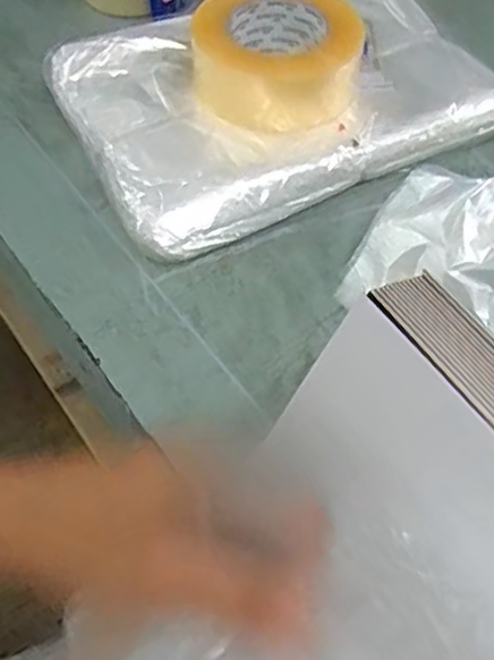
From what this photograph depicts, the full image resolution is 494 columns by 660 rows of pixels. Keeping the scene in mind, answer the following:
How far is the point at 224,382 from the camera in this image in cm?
44.7

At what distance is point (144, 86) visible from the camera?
55.9 cm

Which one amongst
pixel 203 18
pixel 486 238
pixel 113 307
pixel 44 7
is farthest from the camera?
pixel 44 7

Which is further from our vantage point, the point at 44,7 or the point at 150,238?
the point at 44,7

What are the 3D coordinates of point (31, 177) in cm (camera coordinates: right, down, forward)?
(-16.8, -11.9, 54.3)

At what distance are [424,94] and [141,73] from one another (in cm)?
23.8

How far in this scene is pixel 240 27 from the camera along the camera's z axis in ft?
1.857

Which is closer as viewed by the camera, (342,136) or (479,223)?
(479,223)

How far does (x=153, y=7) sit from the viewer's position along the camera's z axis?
66.5 centimetres

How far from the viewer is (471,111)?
0.553 m

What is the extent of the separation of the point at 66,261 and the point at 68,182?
0.268ft

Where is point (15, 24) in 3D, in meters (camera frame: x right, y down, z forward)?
(-0.232, -0.306, 0.689)

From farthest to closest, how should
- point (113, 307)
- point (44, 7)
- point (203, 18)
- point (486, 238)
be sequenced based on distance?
point (44, 7)
point (203, 18)
point (113, 307)
point (486, 238)

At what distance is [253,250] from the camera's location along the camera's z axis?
50.9cm

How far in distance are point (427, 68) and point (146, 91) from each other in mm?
242

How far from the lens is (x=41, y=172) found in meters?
0.546

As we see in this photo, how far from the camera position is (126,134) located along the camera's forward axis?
0.537m

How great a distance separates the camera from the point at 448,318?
258mm

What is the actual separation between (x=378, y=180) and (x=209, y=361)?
0.206 meters

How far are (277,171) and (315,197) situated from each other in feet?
0.118

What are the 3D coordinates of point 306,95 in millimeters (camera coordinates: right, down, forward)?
(46, -183, 531)

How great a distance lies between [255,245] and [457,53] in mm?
270

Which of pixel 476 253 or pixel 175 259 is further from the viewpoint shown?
pixel 175 259
